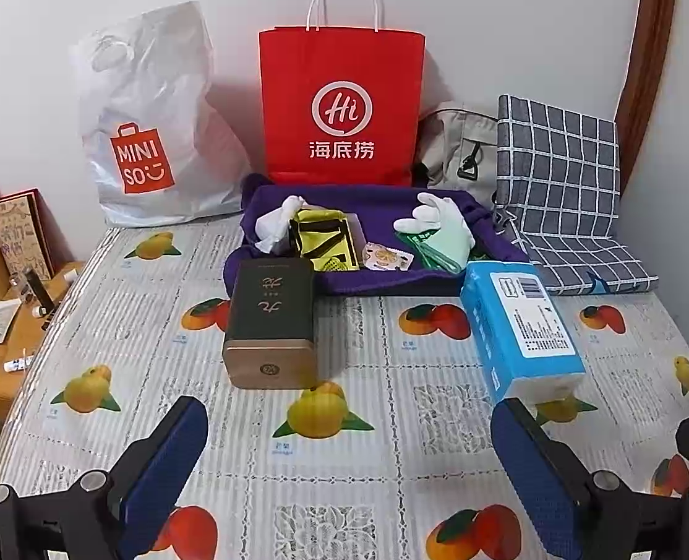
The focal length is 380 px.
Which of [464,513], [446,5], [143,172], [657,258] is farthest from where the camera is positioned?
[657,258]

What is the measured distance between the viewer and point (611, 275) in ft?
1.504

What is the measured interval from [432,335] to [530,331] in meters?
0.110

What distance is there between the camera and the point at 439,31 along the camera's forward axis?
0.528m

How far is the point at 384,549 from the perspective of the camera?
236mm

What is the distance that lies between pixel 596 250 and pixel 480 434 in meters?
0.410

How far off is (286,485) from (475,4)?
2.372ft

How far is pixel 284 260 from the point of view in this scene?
39.0 cm

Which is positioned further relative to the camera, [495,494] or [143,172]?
[143,172]

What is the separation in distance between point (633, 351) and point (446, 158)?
0.404m

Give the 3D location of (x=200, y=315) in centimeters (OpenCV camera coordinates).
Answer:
(-16.5, 3.9, 41.0)

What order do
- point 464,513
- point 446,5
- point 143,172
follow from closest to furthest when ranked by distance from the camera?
point 464,513 < point 143,172 < point 446,5

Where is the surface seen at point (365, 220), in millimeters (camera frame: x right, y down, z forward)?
(31, -88, 557)

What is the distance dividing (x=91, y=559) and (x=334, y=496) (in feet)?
0.859

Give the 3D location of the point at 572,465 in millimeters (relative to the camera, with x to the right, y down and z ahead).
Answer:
(53, 43, 69)

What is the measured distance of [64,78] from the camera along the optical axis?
0.491m

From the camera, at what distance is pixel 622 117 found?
1.952 ft

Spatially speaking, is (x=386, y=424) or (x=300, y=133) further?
(x=300, y=133)

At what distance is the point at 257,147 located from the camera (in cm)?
62.7

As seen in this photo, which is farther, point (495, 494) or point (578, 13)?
point (578, 13)

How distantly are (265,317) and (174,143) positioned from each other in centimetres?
27.4

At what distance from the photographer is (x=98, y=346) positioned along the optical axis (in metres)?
0.366

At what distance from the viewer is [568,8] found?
47.6 centimetres
